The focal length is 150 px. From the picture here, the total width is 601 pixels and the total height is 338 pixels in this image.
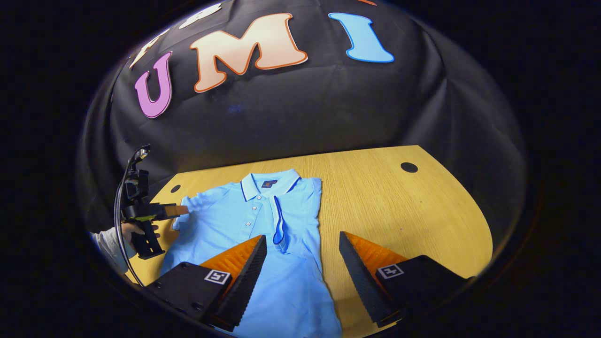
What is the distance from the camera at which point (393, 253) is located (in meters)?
0.084

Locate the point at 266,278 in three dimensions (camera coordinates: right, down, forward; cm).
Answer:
(-5.2, 18.3, 17.0)

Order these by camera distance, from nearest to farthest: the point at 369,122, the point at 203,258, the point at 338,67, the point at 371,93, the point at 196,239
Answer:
the point at 203,258 → the point at 196,239 → the point at 338,67 → the point at 371,93 → the point at 369,122

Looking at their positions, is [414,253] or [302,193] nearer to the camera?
[414,253]

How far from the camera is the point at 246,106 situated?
1.222 feet

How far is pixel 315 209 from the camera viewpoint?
0.921ft

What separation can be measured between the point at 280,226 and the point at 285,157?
29.9 cm

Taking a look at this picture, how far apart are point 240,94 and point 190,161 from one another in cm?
38.2

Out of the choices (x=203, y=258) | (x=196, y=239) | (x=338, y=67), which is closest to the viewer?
(x=203, y=258)

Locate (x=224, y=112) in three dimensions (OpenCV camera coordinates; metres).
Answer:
(-0.231, -0.205, 0.376)

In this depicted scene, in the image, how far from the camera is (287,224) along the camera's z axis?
0.263 meters

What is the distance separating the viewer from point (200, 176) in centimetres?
48.9

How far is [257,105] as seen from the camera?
0.375 metres

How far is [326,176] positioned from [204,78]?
1.606 feet

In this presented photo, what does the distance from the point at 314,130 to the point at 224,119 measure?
0.284m

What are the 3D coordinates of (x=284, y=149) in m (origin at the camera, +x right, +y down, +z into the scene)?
(-0.054, -0.083, 0.477)

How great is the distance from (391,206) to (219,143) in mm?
529

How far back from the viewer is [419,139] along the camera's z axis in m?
0.470

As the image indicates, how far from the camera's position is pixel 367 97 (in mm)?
368

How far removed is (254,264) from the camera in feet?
0.299

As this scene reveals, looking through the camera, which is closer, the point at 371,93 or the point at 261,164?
the point at 371,93

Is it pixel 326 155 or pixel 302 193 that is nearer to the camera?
pixel 302 193

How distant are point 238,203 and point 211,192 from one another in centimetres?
13.2
